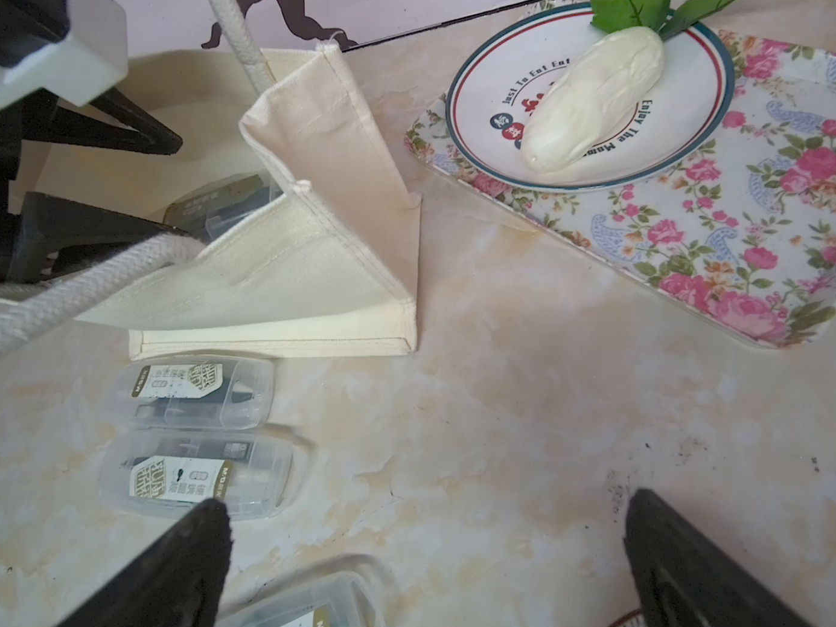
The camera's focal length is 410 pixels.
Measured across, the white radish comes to 0.052m.
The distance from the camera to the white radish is 0.264m.
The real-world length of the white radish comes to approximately 0.124m.
